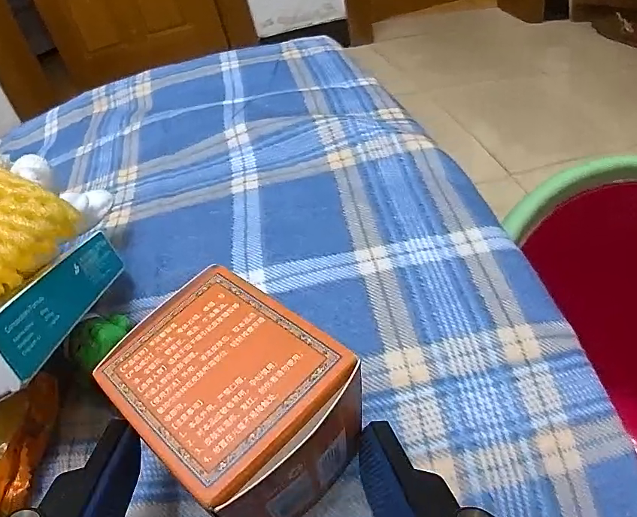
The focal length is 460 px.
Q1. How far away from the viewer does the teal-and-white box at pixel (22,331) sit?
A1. 10.2 cm.

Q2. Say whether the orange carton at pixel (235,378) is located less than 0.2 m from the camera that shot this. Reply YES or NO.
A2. YES

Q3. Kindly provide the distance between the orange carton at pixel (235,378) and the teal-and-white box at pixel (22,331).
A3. I get 6.0 cm.

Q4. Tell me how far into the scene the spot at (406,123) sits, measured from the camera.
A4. The depth is 23.7 cm.

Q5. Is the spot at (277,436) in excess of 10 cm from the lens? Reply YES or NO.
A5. NO

